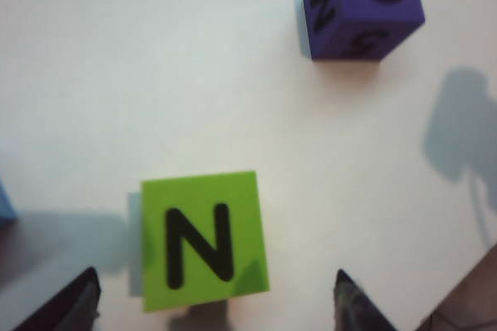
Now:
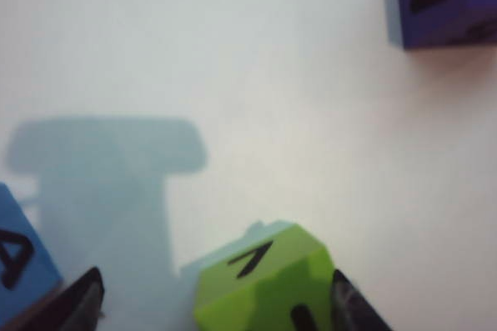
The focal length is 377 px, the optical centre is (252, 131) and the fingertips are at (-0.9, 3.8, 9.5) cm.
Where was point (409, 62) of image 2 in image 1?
[315, 69]
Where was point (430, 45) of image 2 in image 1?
[330, 58]
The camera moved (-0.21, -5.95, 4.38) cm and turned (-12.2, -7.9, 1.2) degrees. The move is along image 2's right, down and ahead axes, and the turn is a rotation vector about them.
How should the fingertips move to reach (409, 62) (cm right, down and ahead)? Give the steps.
Match in image 1: (315, 69)
Lens distortion: small
With the camera's turn undone = (315, 69) rotated by (12.2, 7.9, -1.2) degrees = (374, -24)
Parallax in y = -24 − 62 = -86 px
Pixels from centre = -24 − 131 = -155 px
Depth = (focal length × move down − pixels from centre × move ahead) / parallax = (377 × (-5.95) − (-155) × 4.38) / (-86) = (-2243.15 − (-678.9)) / (-86) = -1564.25 / (-86) = 18.2 cm
Right of the camera = (x − centre x) × depth / focal length = (409 − 252) × 18.2 / 377 = 7.6 cm
Down from the camera = (y − centre y) × depth / focal length = (62 − 131) × 18.2 / 377 = -3.3 cm
From the fingertips = (right, down, depth) − fingertips = (7.6, -3.3, 18.2) − (-0.9, 3.8, 9.5) = (8.5, -7.1, 8.7) cm
Between the fingers? no
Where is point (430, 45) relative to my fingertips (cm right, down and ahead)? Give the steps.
Match in image 1: (330, 58)
Lens distortion: small
With the camera's turn undone = (330, 58) rotated by (12.2, 7.9, -1.2) degrees = (391, -38)
Parallax in y = -38 − 45 = -83 px
Pixels from centre = -38 − 131 = -169 px
Depth = (focal length × move down − pixels from centre × move ahead) / parallax = (377 × (-5.95) − (-169) × 4.38) / (-83) = (-2243.15 − (-740.22)) / (-83) = -1502.93 / (-83) = 18.1 cm
Right of the camera = (x − centre x) × depth / focal length = (430 − 252) × 18.1 / 377 = 8.5 cm
Down from the camera = (y − centre y) × depth / focal length = (45 − 131) × 18.1 / 377 = -4.1 cm
From the fingertips = (right, down, depth) − fingertips = (8.5, -4.1, 18.1) − (-0.9, 3.8, 9.5) = (9.4, -7.9, 8.6) cm
Between the fingers? no
